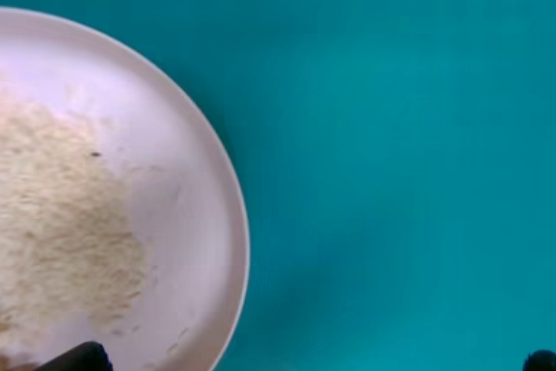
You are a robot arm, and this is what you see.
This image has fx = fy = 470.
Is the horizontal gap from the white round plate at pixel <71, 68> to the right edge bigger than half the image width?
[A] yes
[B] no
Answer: A
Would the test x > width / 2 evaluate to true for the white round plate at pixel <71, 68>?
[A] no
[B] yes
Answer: A
